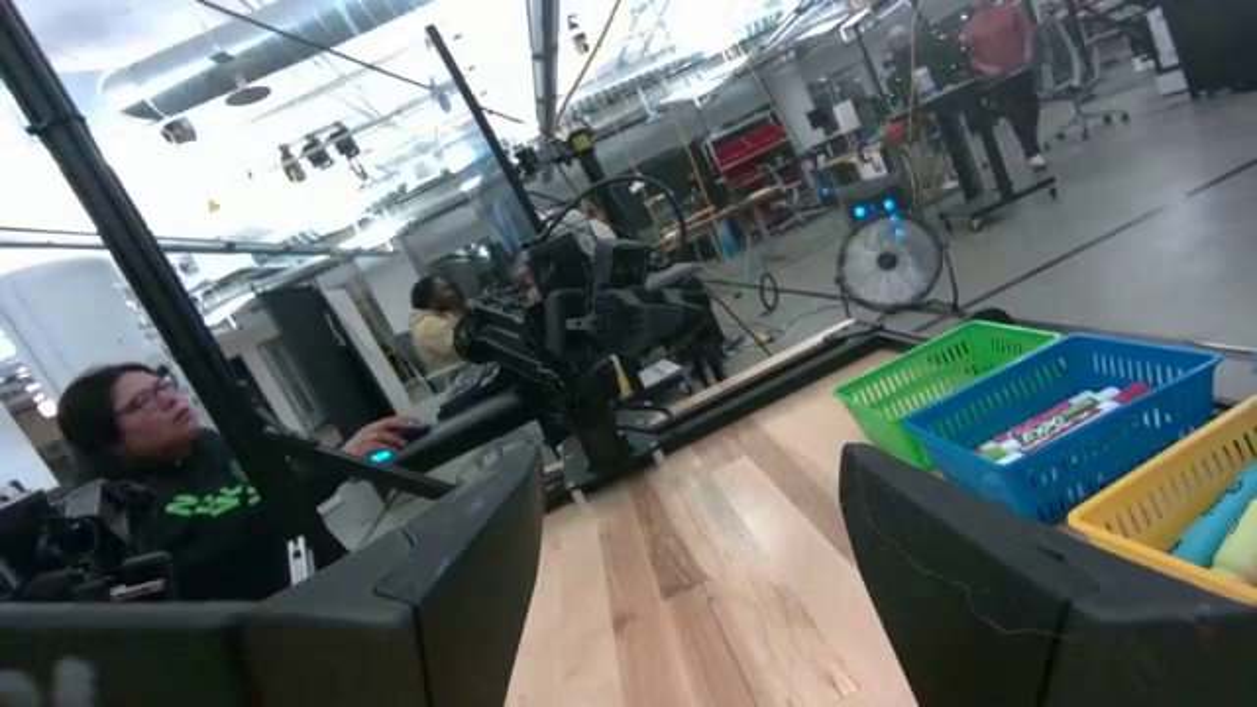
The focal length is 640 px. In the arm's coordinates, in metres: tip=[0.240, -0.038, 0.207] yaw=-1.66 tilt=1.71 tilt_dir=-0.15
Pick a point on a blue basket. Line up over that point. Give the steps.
Blue basket: at (1041, 484)
Where the gripper would land: below the image
Gap right in the image ≈ 0.176 m
Gap up in the image ≈ 0.246 m
Image right, in the arm's axes = (cos(yaw), sin(yaw)) = (cos(-1.66), sin(-1.66)) = (-0.089, -0.996)
Image up, in the arm's axes = (-sin(yaw), cos(yaw)) = (0.996, -0.089)
Move = gap right · image right + gap up · image up = 0.176 · (-0.089, -0.996) + 0.246 · (0.996, -0.089) = (0.229, -0.197) m
New position = tip + move = (0.240, -0.038) + (0.229, -0.197) = (0.469, -0.235) m
Length of the move = √(0.229² + (-0.197)²) = 0.302 m
Lined up before the move (within 0.02 m)? 0.302 ≥ 0.02, so no
